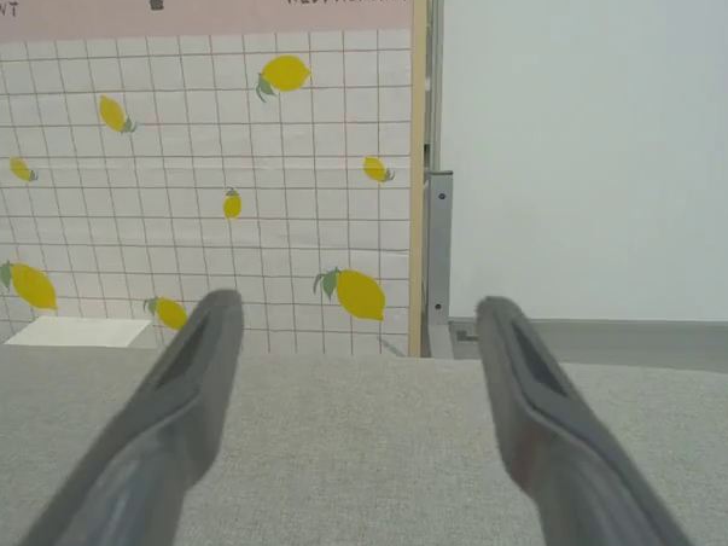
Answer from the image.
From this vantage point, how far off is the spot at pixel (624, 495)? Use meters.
Its depth is about 0.070 m.

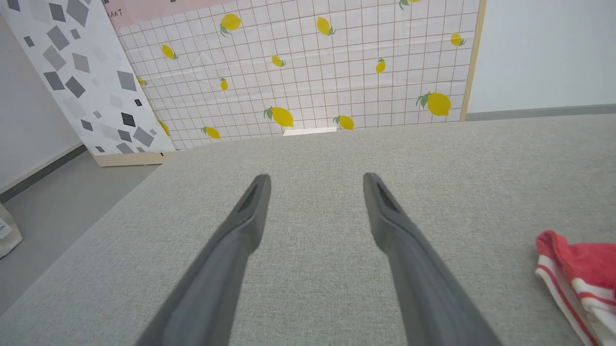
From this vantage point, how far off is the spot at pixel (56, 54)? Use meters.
Its depth is about 0.960 m.

